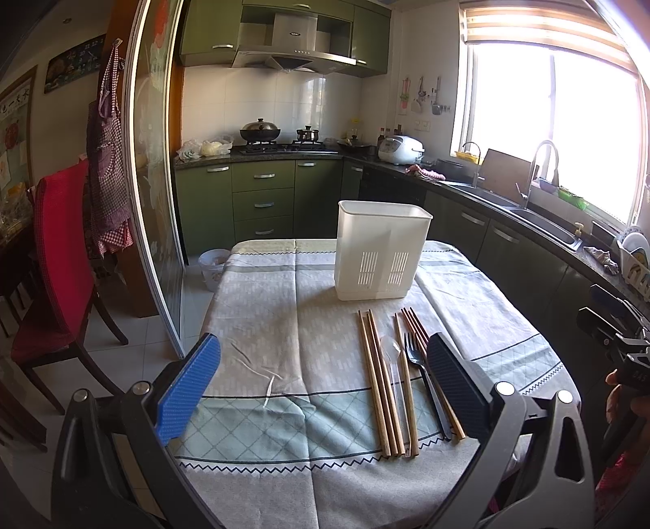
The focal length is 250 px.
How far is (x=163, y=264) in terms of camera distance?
3.393 ft

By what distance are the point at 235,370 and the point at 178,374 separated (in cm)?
23.5

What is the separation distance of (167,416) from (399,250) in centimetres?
37.1

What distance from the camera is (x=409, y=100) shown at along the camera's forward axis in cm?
168.7

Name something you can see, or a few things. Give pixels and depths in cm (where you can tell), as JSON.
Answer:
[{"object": "table", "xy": [252, 309], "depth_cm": 39.0}, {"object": "white slotted utensil holder", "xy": [380, 252], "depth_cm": 37.7}, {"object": "black fork", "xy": [419, 358], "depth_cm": 31.4}, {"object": "single pale chopstick", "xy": [406, 378], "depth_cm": 28.7}, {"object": "clear plastic spoon", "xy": [392, 354]}]

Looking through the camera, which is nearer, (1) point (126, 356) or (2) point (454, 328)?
(2) point (454, 328)

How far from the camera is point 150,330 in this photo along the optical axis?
1.156m

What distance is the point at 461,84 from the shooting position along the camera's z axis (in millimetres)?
1245

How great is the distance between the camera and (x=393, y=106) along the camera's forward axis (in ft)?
6.087

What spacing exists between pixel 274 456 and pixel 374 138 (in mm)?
2378

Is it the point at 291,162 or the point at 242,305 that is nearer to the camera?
the point at 242,305

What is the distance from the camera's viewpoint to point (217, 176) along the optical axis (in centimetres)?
152.1

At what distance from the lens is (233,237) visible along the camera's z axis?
1.812 m

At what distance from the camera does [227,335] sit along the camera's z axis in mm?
335

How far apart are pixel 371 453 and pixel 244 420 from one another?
14.0 cm

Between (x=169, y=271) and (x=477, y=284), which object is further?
(x=169, y=271)

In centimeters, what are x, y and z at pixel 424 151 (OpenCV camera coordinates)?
(80.3, -90.4, 171.3)

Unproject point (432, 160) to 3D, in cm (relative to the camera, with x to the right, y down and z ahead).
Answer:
(78.2, -75.8, 155.3)
